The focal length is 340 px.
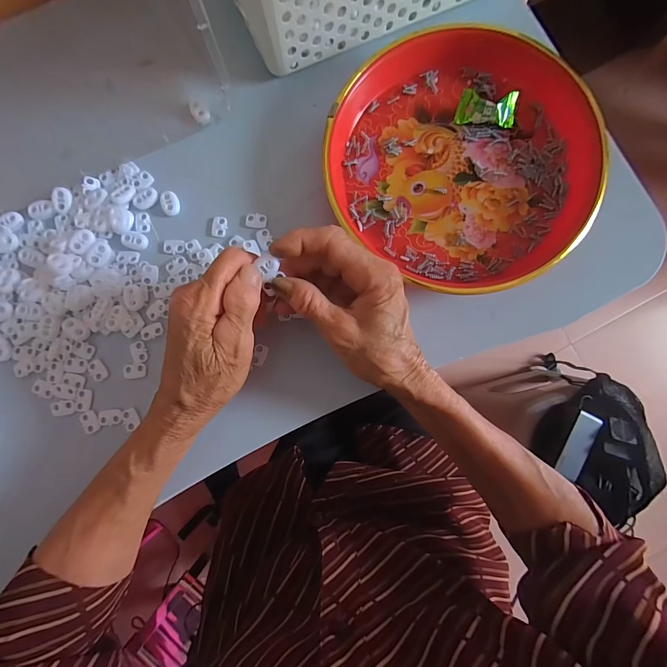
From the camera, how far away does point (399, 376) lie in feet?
0.753

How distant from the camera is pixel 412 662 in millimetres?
208

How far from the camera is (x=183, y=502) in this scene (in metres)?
0.966

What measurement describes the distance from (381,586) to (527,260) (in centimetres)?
29.4

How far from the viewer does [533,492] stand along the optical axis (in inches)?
9.50

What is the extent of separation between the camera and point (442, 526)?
0.360 m

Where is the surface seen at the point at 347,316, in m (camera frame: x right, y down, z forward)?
(0.009, -0.011, 0.225)

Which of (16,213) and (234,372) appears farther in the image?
(16,213)

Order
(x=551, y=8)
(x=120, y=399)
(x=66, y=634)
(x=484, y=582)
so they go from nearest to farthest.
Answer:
(x=66, y=634), (x=120, y=399), (x=484, y=582), (x=551, y=8)

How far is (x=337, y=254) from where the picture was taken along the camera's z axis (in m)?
0.218

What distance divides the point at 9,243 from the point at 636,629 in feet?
1.773

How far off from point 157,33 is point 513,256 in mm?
377

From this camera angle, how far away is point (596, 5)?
4.217ft

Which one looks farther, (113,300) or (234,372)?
(113,300)

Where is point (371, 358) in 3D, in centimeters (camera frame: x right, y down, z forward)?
(2.5, 1.7, 22.1)

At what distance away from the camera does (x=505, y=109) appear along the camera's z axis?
29.2 cm

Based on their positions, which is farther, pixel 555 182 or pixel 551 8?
pixel 551 8

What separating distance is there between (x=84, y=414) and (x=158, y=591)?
2.973 ft

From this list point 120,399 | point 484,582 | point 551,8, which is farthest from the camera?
point 551,8

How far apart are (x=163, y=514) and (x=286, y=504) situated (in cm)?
76.5

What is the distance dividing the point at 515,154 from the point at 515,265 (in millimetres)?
98

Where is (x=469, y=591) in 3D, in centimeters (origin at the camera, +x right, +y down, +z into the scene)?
(11.7, 22.2, 28.4)

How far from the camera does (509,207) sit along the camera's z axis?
293 millimetres
